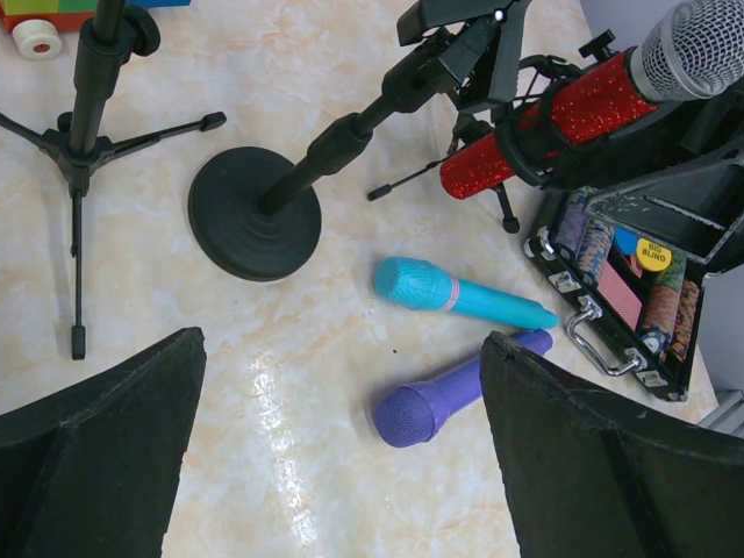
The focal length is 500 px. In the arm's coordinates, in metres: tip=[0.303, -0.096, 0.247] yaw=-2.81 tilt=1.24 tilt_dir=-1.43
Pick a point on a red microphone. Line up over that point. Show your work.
Red microphone: at (682, 69)
Where the gripper would land: (168, 400)
Error right in the image ~ 0.186 m
Error up in the image ~ 0.156 m
Image right, in the arm's axes = (cos(yaw), sin(yaw)) = (cos(-2.81), sin(-2.81)) = (-0.946, -0.326)
Image up, in the arm's axes = (-sin(yaw), cos(yaw)) = (0.326, -0.946)
Move = error right * image right + error up * image up = 0.186 * (-0.946, -0.326) + 0.156 * (0.326, -0.946) = (-0.125, -0.208) m
Target = tip + move = (0.303, -0.096) + (-0.125, -0.208) = (0.178, -0.304) m
Length of the move = sqrt((-0.125)**2 + (-0.208)**2) = 0.243 m
Lined up to begin with (within 0.02 m)? 0.243 >= 0.02, so no
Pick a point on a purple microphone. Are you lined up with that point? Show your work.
Purple microphone: at (420, 406)
Where the gripper would land: (168, 400)
Error right in the image ~ 0.184 m
Error up in the image ~ 0.001 m
Image right, in the arm's axes = (cos(yaw), sin(yaw)) = (cos(-2.81), sin(-2.81)) = (-0.946, -0.326)
Image up, in the arm's axes = (-sin(yaw), cos(yaw)) = (0.326, -0.946)
Move = error right * image right + error up * image up = 0.184 * (-0.946, -0.326) + 0.001 * (0.326, -0.946) = (-0.174, -0.061) m
Target = tip + move = (0.303, -0.096) + (-0.174, -0.061) = (0.129, -0.157) m
Length of the move = sqrt((-0.174)**2 + (-0.061)**2) = 0.184 m
Lined up (within 0.02 m)? 0.184 >= 0.02, so no
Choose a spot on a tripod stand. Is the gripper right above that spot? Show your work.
Tripod stand: at (117, 35)
Where the gripper would land: (168, 400)
Error right in the image ~ -0.071 m
Error up in the image ~ 0.138 m
Image right, in the arm's axes = (cos(yaw), sin(yaw)) = (cos(-2.81), sin(-2.81)) = (-0.946, -0.326)
Image up, in the arm's axes = (-sin(yaw), cos(yaw)) = (0.326, -0.946)
Move = error right * image right + error up * image up = -0.071 * (-0.946, -0.326) + 0.138 * (0.326, -0.946) = (0.112, -0.107) m
Target = tip + move = (0.303, -0.096) + (0.112, -0.107) = (0.415, -0.203) m
Length of the move = sqrt(0.112**2 + (-0.107)**2) = 0.155 m
Lined up (within 0.02 m)? 0.155 >= 0.02, so no
